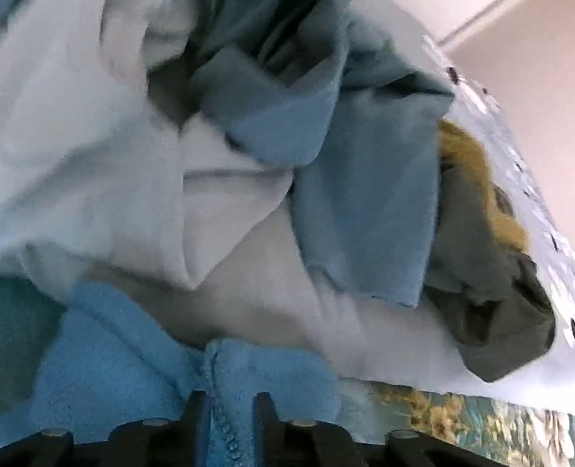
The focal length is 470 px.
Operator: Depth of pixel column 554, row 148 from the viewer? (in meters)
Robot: 2.244 m
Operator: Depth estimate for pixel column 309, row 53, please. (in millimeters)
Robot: 238 mm
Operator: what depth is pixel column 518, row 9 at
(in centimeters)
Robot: 266.5 cm
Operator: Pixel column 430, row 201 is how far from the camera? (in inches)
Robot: 10.5 in
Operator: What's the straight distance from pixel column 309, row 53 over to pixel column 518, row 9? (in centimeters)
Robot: 325.7 cm
